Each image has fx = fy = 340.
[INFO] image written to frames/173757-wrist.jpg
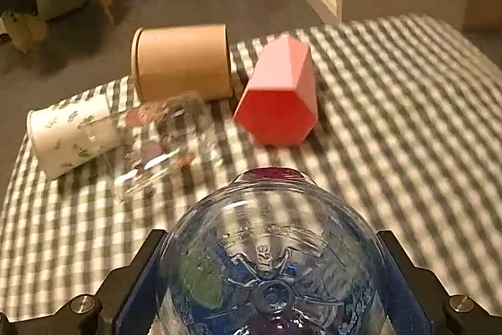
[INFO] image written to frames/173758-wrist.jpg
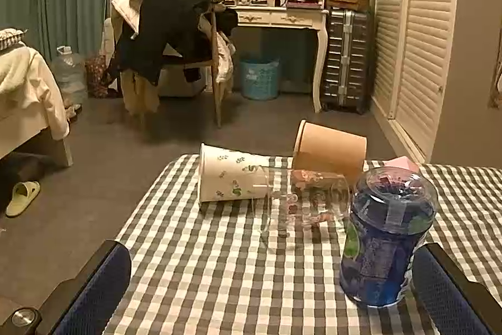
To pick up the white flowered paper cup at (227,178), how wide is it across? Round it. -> 6 cm
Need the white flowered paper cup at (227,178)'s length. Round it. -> 8 cm
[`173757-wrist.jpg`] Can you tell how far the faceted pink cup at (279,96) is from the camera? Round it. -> 26 cm
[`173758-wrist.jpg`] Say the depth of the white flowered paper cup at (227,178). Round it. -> 38 cm
